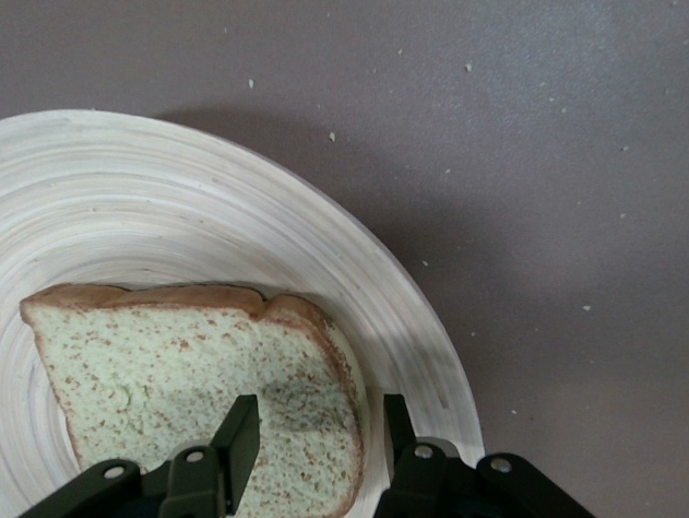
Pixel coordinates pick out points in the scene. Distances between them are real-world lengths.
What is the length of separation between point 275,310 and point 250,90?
96 millimetres

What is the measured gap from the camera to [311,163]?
183 mm

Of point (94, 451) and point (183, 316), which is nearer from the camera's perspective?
point (183, 316)

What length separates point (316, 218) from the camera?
142mm

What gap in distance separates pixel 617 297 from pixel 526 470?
0.101 meters

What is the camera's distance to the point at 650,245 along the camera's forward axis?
0.165m

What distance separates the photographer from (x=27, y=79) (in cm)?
19.8

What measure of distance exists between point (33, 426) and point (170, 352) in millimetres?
120

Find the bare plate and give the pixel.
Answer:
(161, 207)

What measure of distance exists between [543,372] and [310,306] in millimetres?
107

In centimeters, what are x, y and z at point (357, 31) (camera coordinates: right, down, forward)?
(0.5, -9.1, 16.8)

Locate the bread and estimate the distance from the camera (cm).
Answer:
(171,360), 17.0 cm

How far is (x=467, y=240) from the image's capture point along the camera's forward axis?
177 millimetres

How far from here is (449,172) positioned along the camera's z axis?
17.3 centimetres

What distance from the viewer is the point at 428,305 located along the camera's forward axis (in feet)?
0.459

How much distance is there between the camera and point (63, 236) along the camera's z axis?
18.0 centimetres

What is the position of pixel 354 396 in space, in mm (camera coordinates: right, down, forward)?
(4, 50, 155)

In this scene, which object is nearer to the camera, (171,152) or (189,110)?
(171,152)

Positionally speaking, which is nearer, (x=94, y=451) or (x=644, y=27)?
(x=644, y=27)
